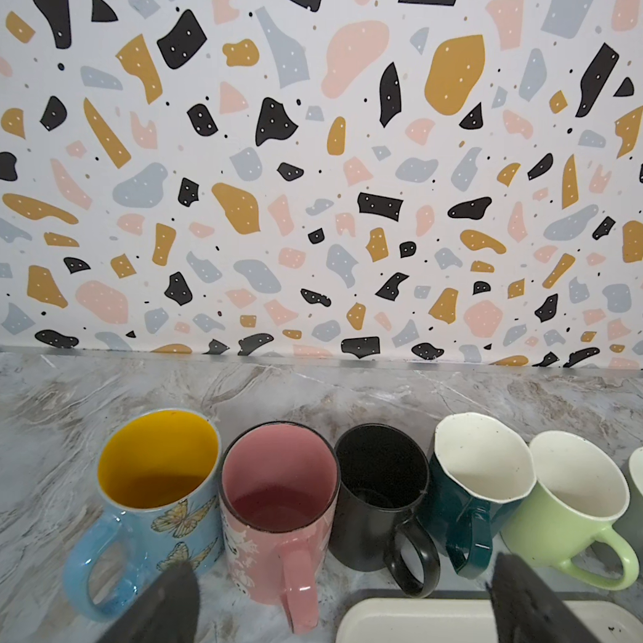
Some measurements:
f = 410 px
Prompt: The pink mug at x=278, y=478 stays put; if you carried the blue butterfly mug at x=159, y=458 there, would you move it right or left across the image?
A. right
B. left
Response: A

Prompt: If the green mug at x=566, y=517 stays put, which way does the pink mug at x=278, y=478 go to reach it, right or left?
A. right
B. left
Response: A

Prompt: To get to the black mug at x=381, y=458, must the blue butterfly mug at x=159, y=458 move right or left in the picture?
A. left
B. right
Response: B

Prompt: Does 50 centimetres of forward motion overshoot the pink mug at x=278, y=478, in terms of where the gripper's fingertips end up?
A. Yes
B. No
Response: A

